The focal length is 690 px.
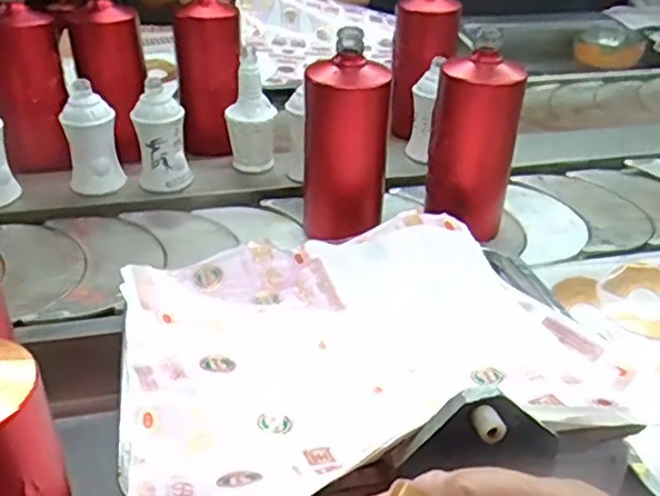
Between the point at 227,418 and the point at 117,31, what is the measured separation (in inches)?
21.73

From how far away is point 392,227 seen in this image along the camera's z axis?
658mm

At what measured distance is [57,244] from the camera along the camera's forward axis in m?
0.712

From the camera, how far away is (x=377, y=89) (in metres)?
0.633

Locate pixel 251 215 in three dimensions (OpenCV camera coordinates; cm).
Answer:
(-8.7, -3.6, 76.9)

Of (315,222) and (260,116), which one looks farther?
(260,116)

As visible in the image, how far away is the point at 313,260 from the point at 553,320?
21.1cm

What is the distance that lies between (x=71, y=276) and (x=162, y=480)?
32.1cm

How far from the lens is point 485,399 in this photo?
376mm

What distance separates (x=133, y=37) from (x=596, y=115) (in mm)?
683

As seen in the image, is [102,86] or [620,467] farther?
[102,86]

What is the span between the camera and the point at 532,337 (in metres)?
0.548

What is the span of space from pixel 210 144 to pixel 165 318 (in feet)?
1.361

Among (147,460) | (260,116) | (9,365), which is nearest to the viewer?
(9,365)

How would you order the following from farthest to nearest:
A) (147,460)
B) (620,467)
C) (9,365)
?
(620,467)
(147,460)
(9,365)

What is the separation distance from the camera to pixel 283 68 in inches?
45.05

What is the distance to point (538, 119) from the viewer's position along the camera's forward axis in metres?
1.113

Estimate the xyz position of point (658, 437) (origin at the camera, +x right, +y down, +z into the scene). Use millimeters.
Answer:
(256, 147, 538)

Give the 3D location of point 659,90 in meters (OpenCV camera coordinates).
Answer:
(0.556, -0.266, 1.168)

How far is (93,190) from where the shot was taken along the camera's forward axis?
0.781 m

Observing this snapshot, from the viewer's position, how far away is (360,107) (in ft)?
2.101

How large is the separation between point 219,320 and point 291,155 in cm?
34.1

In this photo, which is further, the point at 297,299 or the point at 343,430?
the point at 297,299
